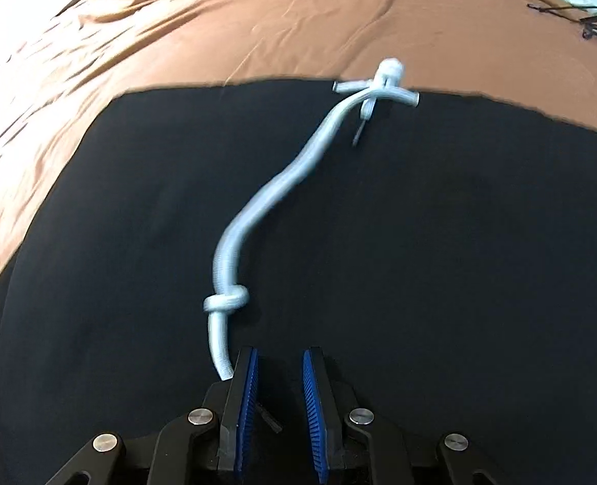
Query: How far apart are the garment @ (437,238) and the spot at (295,223) in real space, point to point? (in inches) Tell me briefly.
Result: The direct distance between the garment @ (437,238) and the spot at (295,223) works out to 2.5 inches.
Query: At which pixel can you see the drawstring, and how far away, in inches?
Result: (273,197), 5.8 inches
